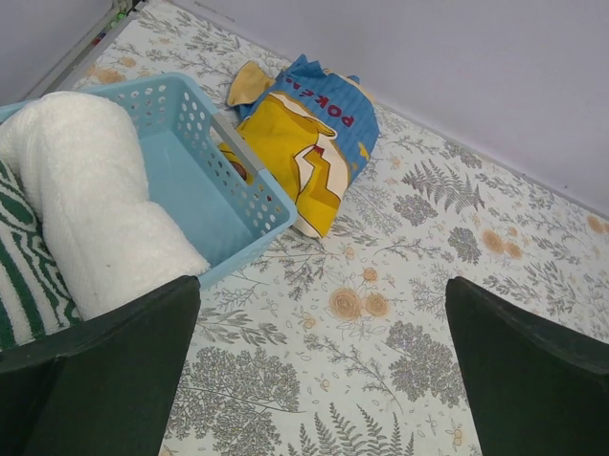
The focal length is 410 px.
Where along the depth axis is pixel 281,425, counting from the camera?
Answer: Approximately 0.38 m
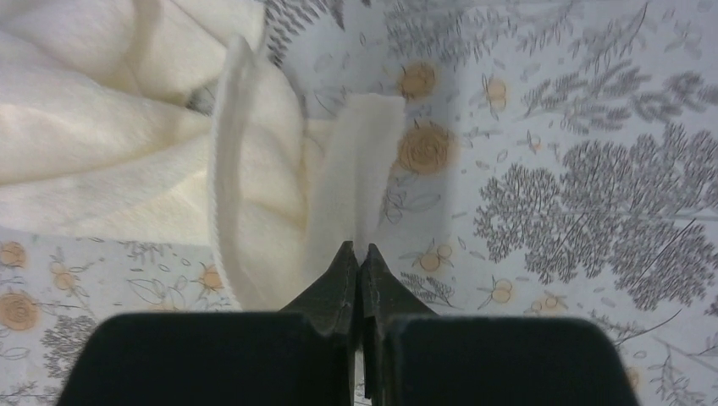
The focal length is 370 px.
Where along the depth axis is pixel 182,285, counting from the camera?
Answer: Approximately 0.24 m
